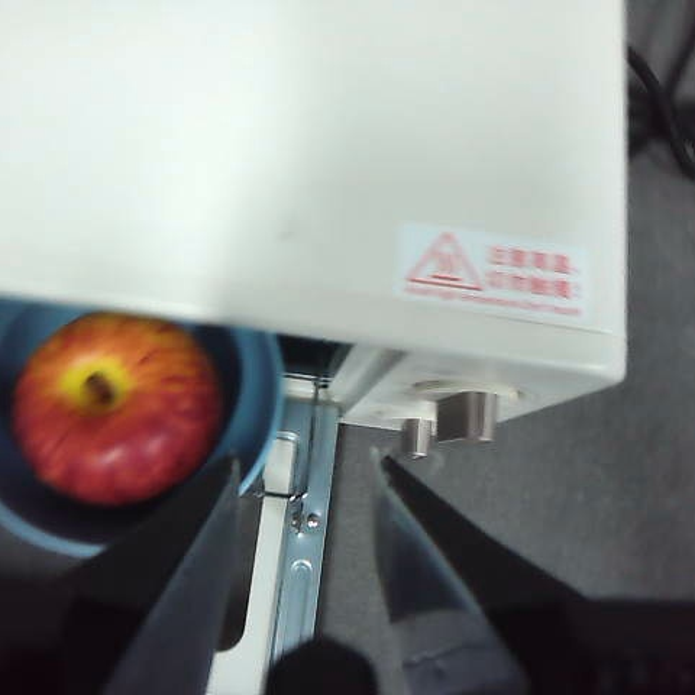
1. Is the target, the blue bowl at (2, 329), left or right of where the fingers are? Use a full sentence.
To reach the blue bowl at (2, 329), the hand has to go left.
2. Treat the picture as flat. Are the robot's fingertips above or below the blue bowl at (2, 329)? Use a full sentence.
In the picture, the robot's fingertips are below the blue bowl at (2, 329).
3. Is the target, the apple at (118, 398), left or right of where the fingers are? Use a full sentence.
To reach the apple at (118, 398), the hand has to go left.
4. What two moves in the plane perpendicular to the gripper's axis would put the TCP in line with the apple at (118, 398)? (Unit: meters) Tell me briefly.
It's 0.066 m to the left and 0.026 m down.
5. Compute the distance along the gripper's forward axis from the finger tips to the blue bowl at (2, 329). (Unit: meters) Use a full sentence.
Ignoring sideways offset, the blue bowl at (2, 329) is ahead of the fingertips along the gripper's pointing direction by 0.109 m.
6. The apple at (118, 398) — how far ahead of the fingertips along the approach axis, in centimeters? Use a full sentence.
The forward offset of the apple at (118, 398) from the gripper's fingertips along the tool axis is 8.7 cm.
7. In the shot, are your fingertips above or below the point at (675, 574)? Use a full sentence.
In the shot, the fingertips are above the point at (675, 574).
